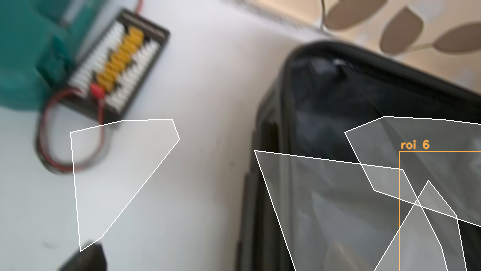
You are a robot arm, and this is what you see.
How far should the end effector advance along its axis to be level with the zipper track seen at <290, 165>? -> 9.5cm.
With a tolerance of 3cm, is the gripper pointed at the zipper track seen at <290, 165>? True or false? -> False.
